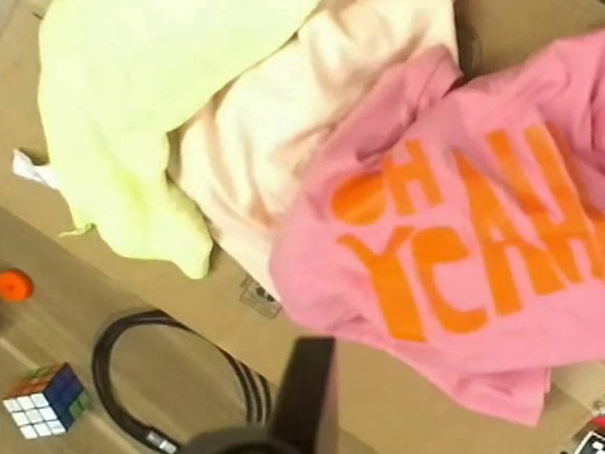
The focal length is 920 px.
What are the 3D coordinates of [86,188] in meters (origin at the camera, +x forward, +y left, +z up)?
(0.633, 0.141, 0.026)

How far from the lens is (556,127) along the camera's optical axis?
0.462 meters

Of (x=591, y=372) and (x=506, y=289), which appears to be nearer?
(x=506, y=289)

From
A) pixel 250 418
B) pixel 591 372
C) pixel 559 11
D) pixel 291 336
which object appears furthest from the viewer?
pixel 250 418

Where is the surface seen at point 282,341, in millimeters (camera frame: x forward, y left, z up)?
(669, 13, -83)

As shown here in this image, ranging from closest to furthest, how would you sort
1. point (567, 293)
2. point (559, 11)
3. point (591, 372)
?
point (567, 293)
point (559, 11)
point (591, 372)

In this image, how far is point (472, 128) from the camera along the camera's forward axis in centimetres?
47.0

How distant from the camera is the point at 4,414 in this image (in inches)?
47.36

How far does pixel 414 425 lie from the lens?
66.9 cm

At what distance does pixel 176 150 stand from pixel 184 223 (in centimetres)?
6.5

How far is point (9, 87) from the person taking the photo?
64.7 cm

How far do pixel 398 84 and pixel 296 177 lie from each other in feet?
0.251

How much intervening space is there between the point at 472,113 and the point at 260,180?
0.125 m

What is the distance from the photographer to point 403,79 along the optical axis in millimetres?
494

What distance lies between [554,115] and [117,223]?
1.023ft

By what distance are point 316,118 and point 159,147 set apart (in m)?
0.112

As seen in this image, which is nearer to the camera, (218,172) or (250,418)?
(218,172)

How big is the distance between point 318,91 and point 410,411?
0.894 ft

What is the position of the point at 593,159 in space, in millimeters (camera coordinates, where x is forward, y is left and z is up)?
(466, -151, 35)

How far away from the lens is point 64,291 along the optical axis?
1.082m

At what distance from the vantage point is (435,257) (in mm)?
482

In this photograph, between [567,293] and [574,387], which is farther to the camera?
[574,387]

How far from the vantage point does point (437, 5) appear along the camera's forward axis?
493 millimetres
